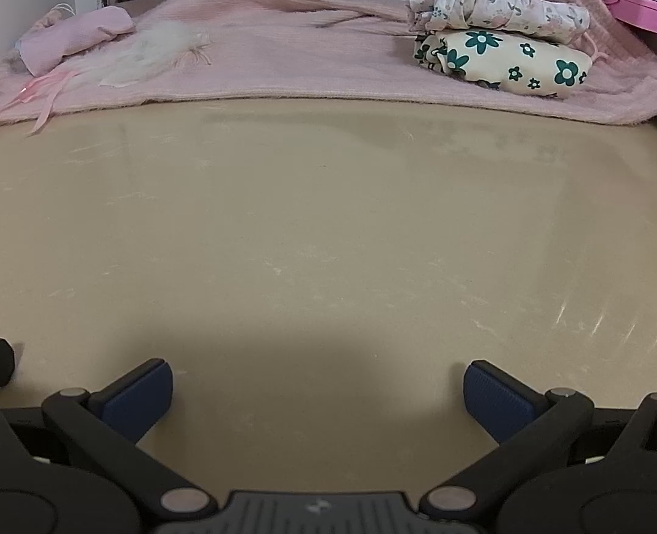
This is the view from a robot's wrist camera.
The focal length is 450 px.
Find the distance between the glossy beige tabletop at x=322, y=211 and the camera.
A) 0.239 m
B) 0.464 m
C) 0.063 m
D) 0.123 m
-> A
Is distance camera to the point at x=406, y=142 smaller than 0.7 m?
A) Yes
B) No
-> A
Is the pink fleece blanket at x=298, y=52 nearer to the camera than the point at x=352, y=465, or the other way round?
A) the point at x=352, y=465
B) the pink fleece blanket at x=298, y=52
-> A
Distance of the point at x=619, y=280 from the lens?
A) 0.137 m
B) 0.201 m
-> B
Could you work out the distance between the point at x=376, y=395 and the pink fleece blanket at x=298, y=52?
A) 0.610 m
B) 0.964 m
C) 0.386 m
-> C
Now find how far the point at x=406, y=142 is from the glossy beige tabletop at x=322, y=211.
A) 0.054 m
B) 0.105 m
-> B
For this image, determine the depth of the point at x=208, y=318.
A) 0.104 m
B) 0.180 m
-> B
